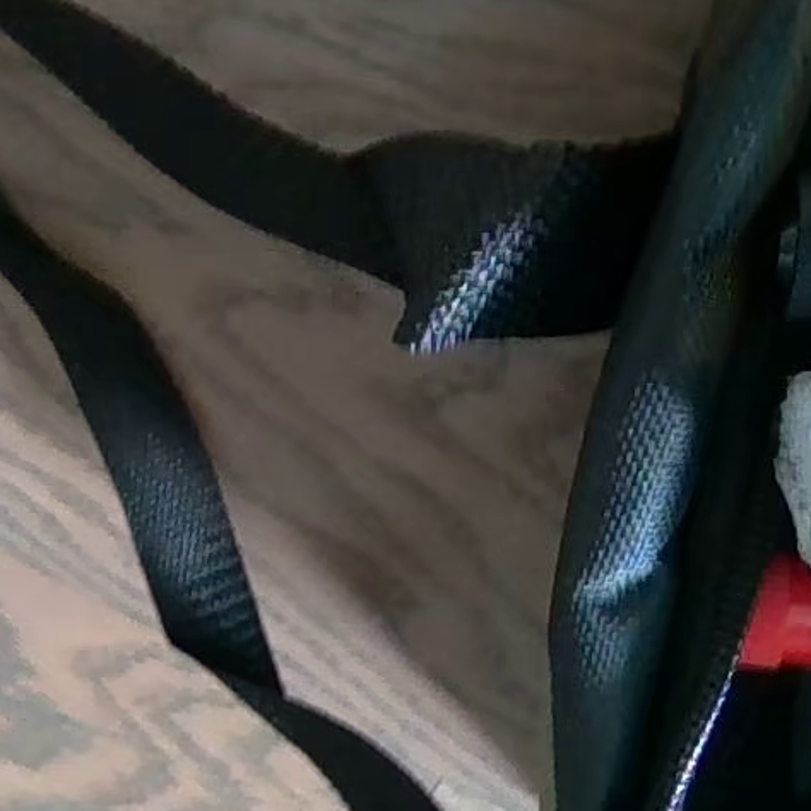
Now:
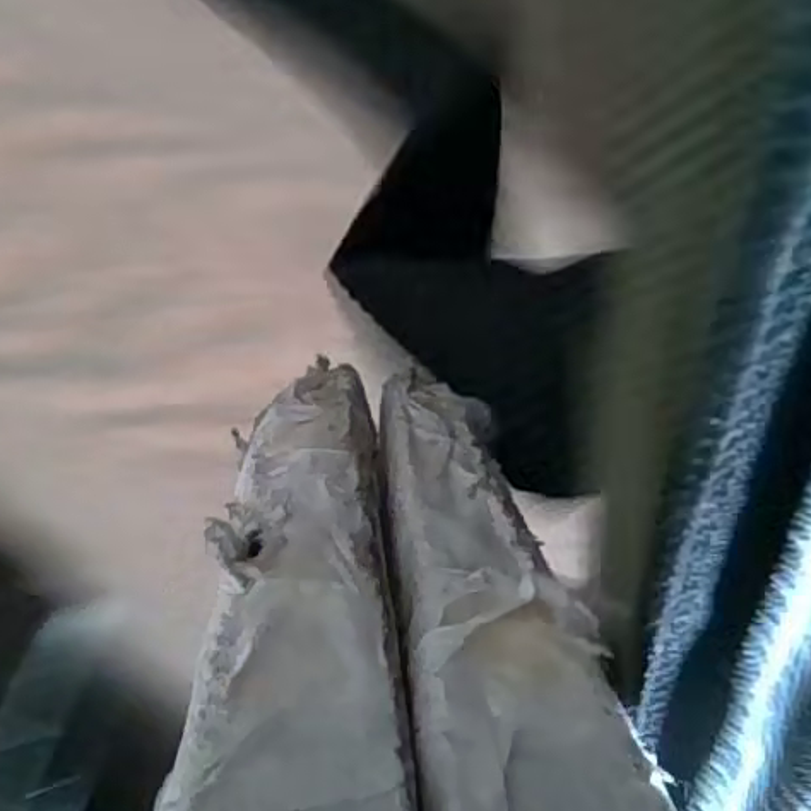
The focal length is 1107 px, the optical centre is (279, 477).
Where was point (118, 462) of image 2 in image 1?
out of view
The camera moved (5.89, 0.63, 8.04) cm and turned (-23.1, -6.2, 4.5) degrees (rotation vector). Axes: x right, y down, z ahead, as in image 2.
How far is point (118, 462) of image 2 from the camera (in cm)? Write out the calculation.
Same point in image 1: out of view, so can't triangulate
Depth ≈ 34.6 cm
